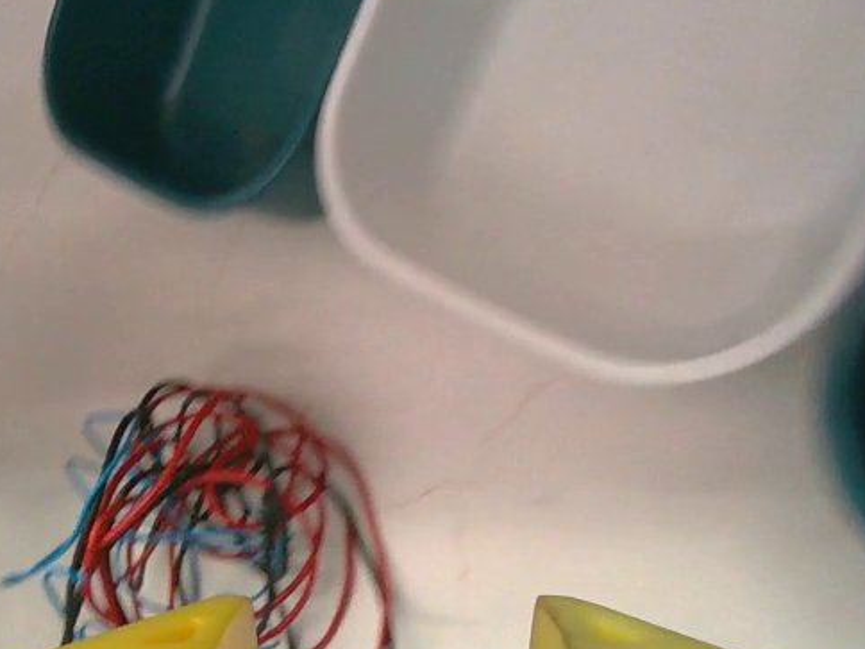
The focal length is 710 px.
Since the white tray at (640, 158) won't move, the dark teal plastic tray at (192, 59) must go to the right in the image to meet it.
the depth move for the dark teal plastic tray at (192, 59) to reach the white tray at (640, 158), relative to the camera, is closer
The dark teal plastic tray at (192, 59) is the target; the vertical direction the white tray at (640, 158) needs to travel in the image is up.
